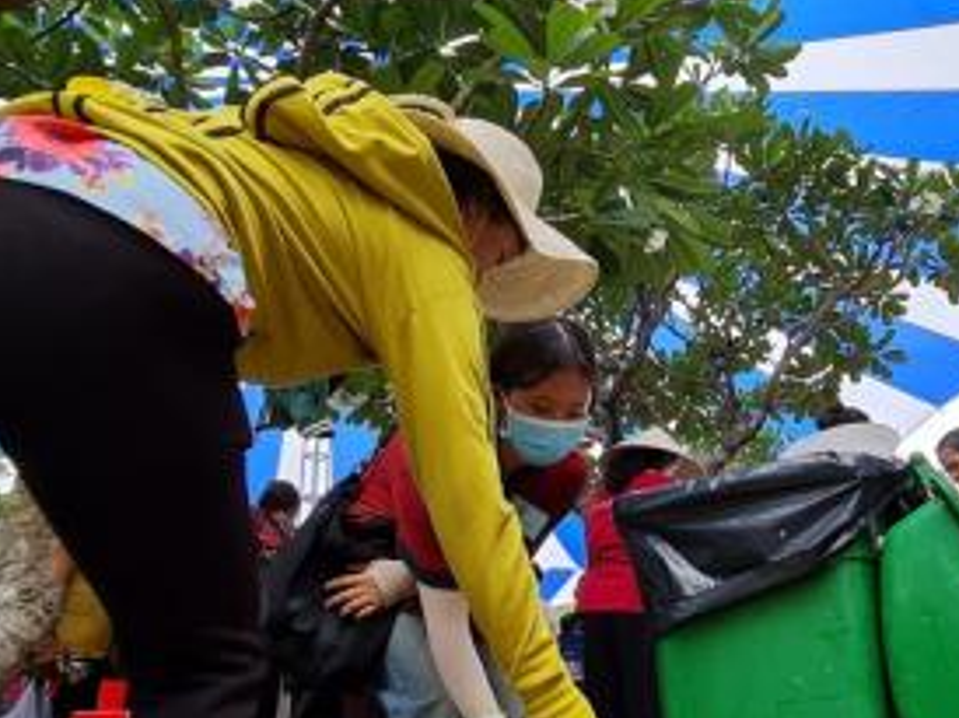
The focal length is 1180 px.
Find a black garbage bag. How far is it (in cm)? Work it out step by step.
Location: (754, 530)
Endpoints: (635, 569), (915, 478)
Span in the image = √((915 - 635)² + (569 - 478)²) = 294 px
True span ≈ 48.2 cm
Distance = focal length · true span / span in the image = 1180 · 48.2 / 294 = 193.5 cm
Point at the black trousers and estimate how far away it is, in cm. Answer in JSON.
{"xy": [628, 709], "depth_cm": 281.1}
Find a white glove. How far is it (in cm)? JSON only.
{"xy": [481, 705], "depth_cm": 178.3}
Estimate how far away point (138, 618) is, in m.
1.300
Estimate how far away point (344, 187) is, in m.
1.384
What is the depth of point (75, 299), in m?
1.194
